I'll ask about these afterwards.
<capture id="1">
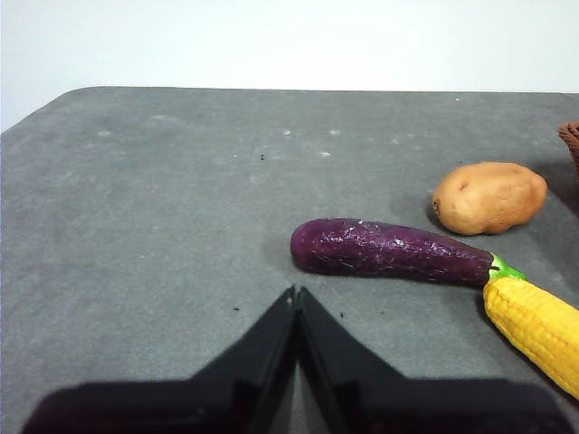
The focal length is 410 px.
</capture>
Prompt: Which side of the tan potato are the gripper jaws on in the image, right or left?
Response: left

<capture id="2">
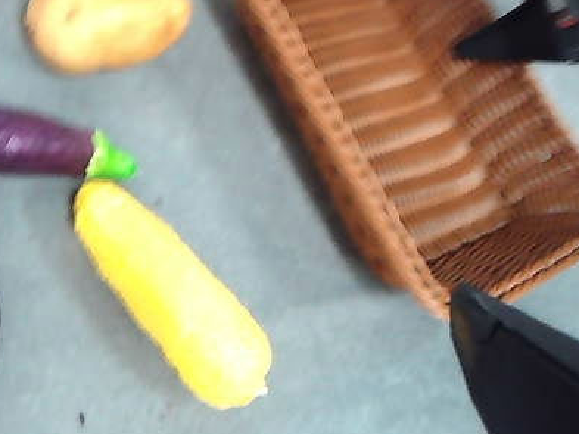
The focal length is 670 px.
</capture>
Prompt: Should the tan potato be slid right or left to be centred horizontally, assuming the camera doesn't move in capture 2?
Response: right

